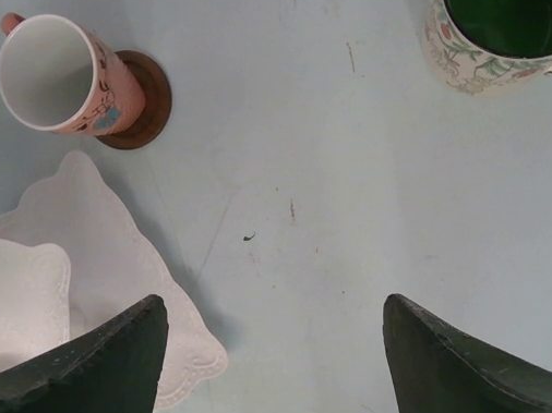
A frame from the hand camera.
Measured sideways from the fingers, the position of the mug @ 67,82 is 18 centimetres to the left.
Only counting the approach direction, the mug @ 67,82 is forward of the fingertip plane by 28 centimetres.
